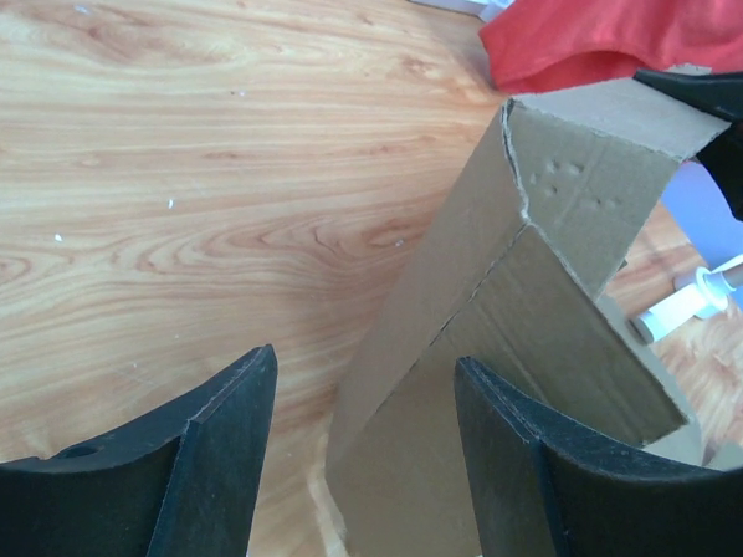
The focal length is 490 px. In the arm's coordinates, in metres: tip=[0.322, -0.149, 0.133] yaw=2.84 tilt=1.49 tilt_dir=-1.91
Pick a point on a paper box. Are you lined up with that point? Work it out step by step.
Paper box: at (572, 165)
Where the gripper would land, going straight down: (247, 461)
Gap right in the picture ≈ 0.037 m
Gap up in the picture ≈ 0.047 m
Picture right, in the arm's axes = (cos(yaw), sin(yaw)) = (cos(2.84), sin(2.84)) = (-0.955, 0.297)
Picture up, in the arm's axes = (-sin(yaw), cos(yaw)) = (-0.297, -0.955)
Move = gap right · picture right + gap up · picture up = 0.037 · (-0.955, 0.297) + 0.047 · (-0.297, -0.955) = (-0.049, -0.034) m
Target = tip + move = (0.322, -0.149) + (-0.049, -0.034) = (0.273, -0.183) m
Length of the move = √((-0.049)² + (-0.034)²) = 0.060 m
Lined up (within 0.02 m)? 0.060 ≥ 0.02, so no
